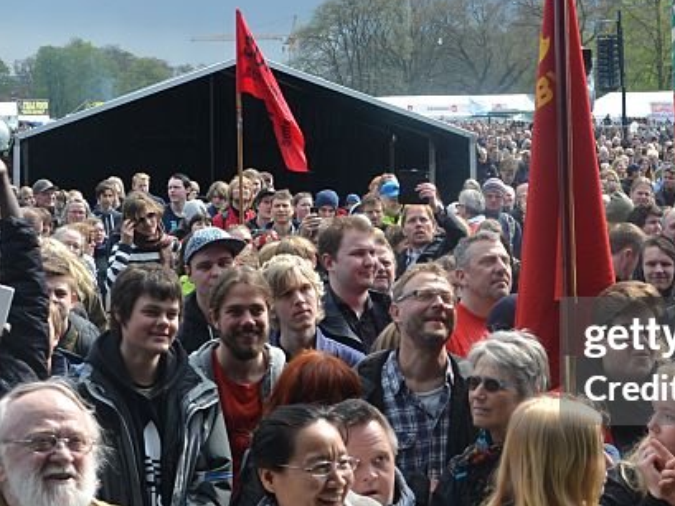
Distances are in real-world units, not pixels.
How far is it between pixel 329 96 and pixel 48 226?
38.3ft

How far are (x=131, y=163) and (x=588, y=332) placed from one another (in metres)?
18.7

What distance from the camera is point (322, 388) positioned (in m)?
5.18

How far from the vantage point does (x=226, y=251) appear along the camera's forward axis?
811 centimetres

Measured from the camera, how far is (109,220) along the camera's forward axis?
16.6 metres

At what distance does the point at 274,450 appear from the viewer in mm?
4187

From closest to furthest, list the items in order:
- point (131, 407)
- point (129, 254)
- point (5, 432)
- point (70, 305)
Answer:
point (5, 432) → point (131, 407) → point (70, 305) → point (129, 254)

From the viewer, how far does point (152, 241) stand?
36.5 feet

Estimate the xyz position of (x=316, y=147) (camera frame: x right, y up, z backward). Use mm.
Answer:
(-308, 1522, -26075)

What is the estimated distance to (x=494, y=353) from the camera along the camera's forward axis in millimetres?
5323

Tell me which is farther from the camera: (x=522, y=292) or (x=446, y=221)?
(x=446, y=221)

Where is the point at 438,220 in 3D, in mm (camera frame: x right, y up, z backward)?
(736, 241, -13228)

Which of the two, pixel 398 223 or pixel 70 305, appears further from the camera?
pixel 398 223

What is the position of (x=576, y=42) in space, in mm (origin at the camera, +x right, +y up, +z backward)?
(1024, 904, -7697)

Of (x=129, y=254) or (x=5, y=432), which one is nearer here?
(x=5, y=432)

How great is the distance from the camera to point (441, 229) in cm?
1288

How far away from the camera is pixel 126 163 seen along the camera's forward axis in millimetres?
25027

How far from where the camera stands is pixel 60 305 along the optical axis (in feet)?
25.6

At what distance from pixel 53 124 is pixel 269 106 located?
808cm

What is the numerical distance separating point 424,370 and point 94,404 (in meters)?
1.19

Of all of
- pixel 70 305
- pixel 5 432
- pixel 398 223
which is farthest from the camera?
pixel 398 223

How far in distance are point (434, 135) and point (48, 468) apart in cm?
2131

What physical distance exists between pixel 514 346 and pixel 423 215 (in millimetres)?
6612
